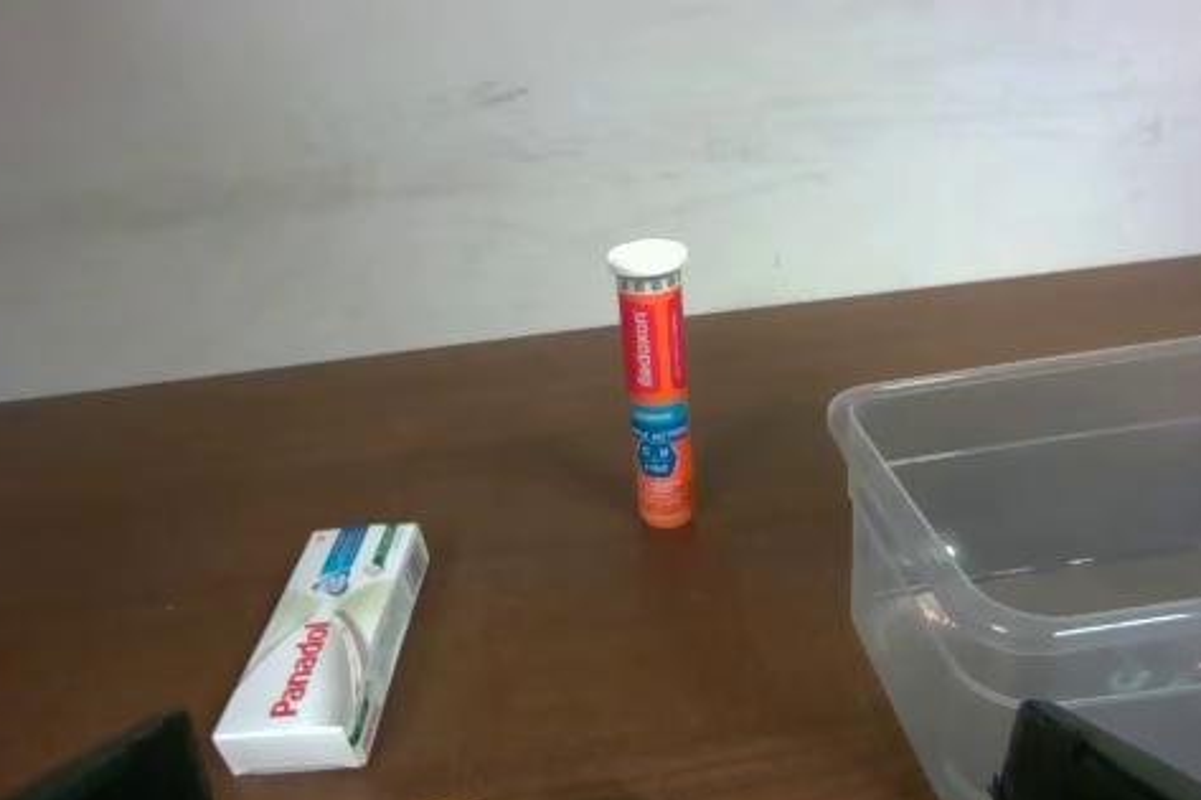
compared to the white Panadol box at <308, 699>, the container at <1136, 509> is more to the right in this shot.
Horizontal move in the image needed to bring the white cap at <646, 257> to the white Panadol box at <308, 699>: left.
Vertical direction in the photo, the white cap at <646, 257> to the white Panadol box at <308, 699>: down.
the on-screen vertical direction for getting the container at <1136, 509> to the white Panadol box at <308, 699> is down
